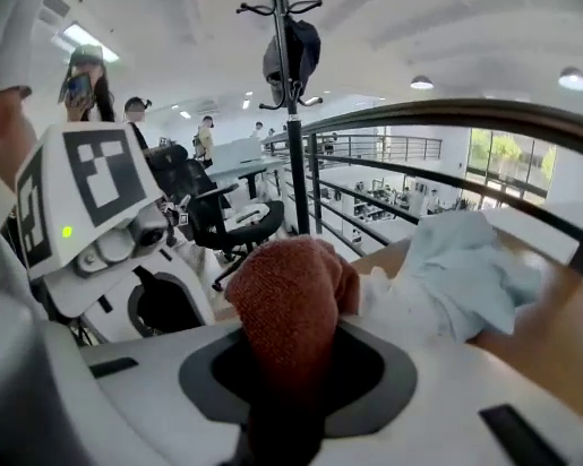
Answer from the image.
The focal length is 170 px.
Do you see a coat rack anywhere? Write 1 for yes and 0 for no. 1
Compute the depth of the point at x=306, y=327 in camera coordinates. The depth of the point at x=306, y=327 is 7.2 cm.
Which object has the greater depth, the point at x=269, y=250 or the point at x=247, y=216? Of the two, the point at x=269, y=250 and the point at x=247, y=216, the farther is the point at x=247, y=216.
